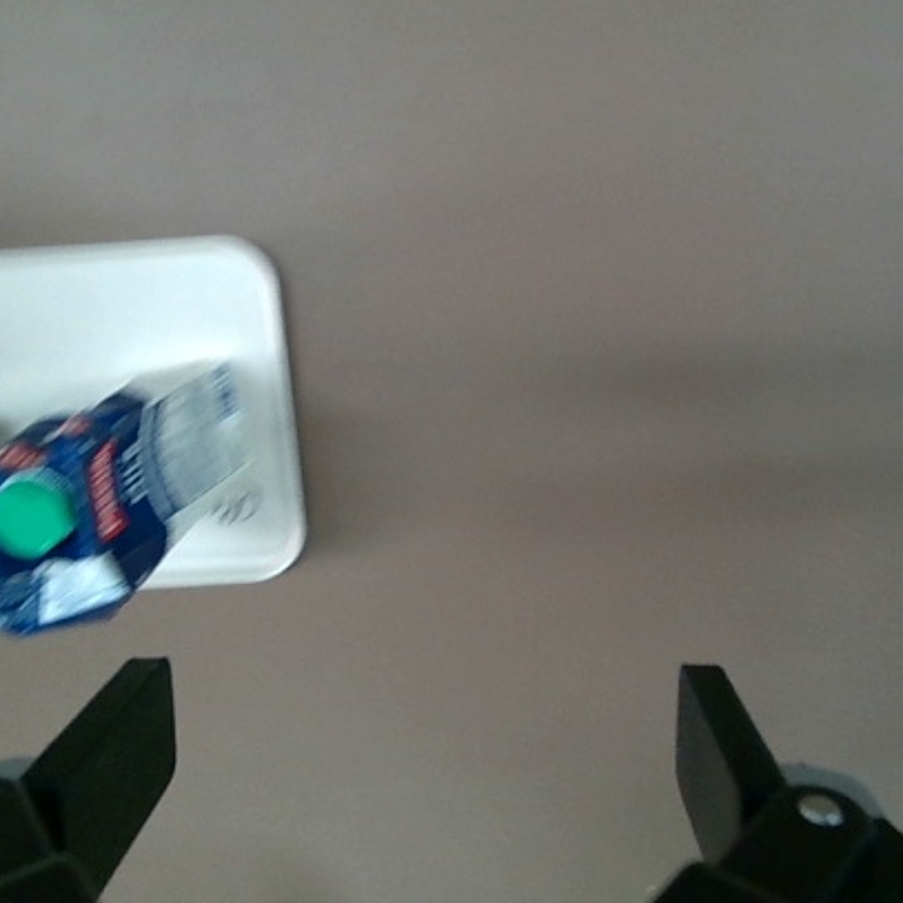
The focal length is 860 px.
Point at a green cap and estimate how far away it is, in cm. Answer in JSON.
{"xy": [29, 515], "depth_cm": 36.8}
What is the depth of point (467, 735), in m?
0.59
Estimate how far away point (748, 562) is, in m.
0.56
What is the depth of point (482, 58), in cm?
50.1
